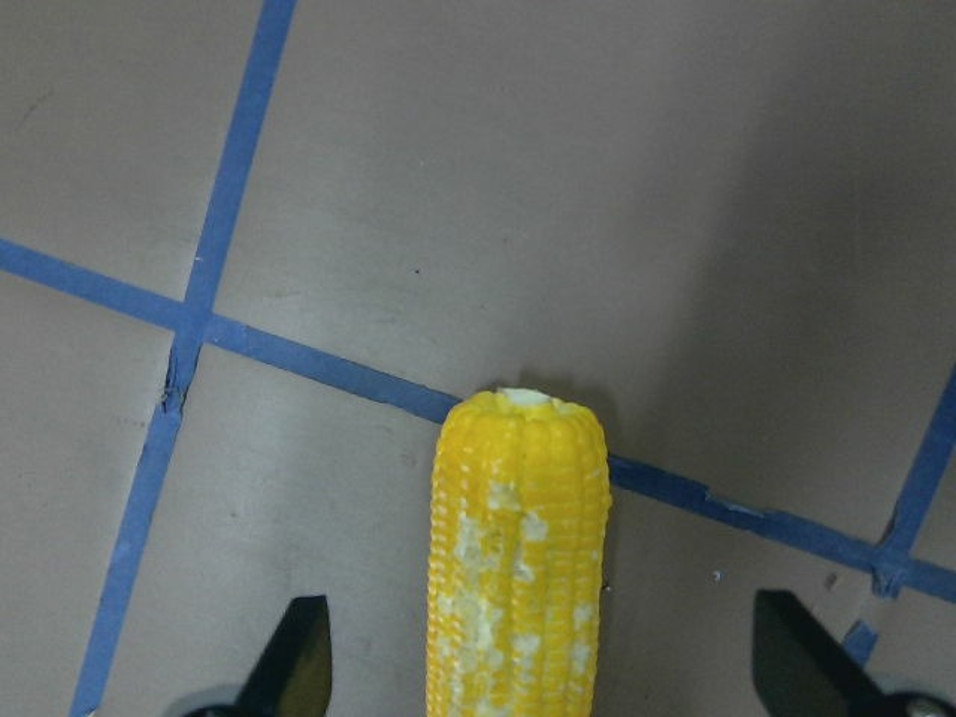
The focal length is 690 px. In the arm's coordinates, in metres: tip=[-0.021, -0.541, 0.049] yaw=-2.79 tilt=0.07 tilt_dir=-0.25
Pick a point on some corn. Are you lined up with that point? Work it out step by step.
Corn: at (517, 551)
Spot straight below the gripper: (534, 575)
Error right in the picture ≈ -0.004 m
Error up in the picture ≈ 0.006 m
Picture right, in the arm's axes = (cos(yaw), sin(yaw)) = (cos(-2.79), sin(-2.79)) = (-0.939, -0.344)
Picture up, in the arm's axes = (-sin(yaw), cos(yaw)) = (0.344, -0.939)
Move = error right * picture right + error up * picture up = -0.004 * (-0.939, -0.344) + 0.006 * (0.344, -0.939) = (0.006, -0.004) m
Target = tip + move = (-0.021, -0.541) + (0.006, -0.004) = (-0.015, -0.545) m
Distance to move = sqrt(0.006^2 + (-0.004)^2) = 0.007 m
Lined up (within 0.02 m)? 0.007 < 0.02, so yes
